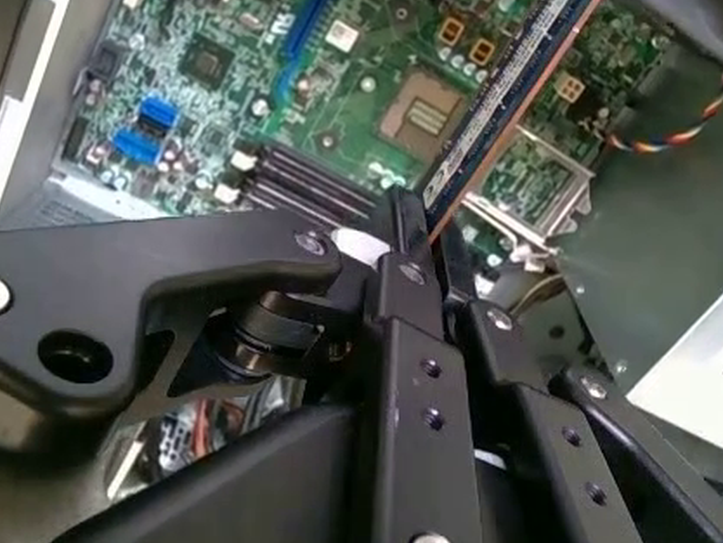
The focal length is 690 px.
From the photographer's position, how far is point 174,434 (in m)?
0.435

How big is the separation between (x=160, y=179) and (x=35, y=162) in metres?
0.061

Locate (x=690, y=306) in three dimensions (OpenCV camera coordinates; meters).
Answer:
(0.126, 0.013, 0.258)

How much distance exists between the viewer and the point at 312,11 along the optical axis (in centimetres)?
32.4

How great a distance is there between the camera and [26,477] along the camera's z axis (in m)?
0.067

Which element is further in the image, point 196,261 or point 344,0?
point 344,0

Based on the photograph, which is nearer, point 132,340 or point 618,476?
point 132,340

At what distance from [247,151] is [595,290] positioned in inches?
7.24

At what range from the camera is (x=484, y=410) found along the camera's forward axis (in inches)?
4.12

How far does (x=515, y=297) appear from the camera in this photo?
41.9cm

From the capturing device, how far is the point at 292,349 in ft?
0.353

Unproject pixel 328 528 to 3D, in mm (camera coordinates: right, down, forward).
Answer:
(-3, 26, 70)

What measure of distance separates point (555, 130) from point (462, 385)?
0.294 metres

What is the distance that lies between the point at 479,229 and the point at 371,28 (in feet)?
0.414

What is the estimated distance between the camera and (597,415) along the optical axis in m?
0.108

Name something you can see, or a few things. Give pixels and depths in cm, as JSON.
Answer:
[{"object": "motherboard", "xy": [351, 0], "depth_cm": 32.8}, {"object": "ram", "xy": [526, 78], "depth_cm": 13.2}]

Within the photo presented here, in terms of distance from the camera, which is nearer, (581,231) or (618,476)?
(618,476)

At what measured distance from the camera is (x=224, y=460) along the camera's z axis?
0.072m
